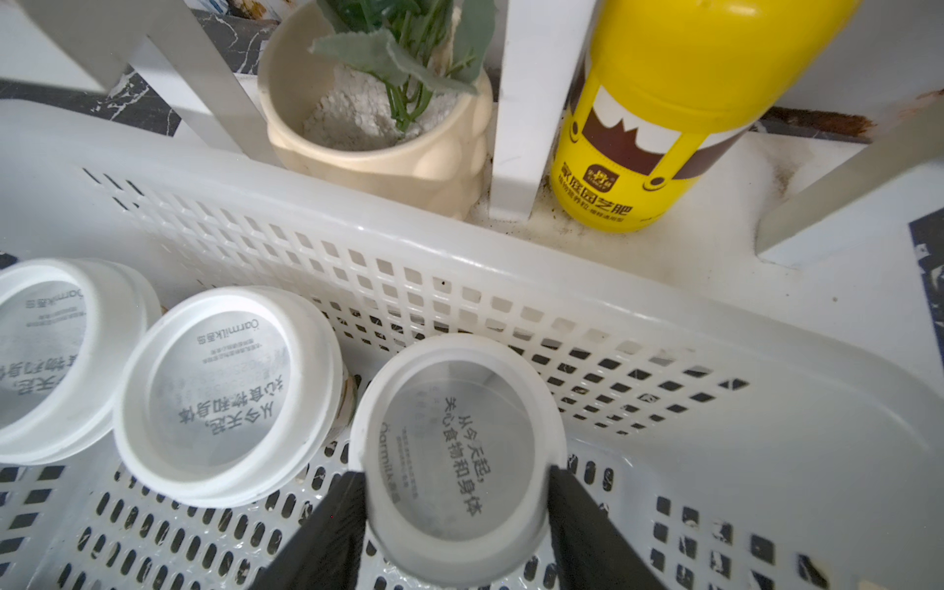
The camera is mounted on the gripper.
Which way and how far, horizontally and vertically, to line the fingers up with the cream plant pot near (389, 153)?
2.6 centimetres left and 7.8 centimetres up should do it.
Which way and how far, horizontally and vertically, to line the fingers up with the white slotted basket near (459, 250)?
0.0 centimetres left and 5.5 centimetres up should do it.
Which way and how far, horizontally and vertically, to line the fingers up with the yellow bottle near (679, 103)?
7.6 centimetres right and 9.3 centimetres up should do it.
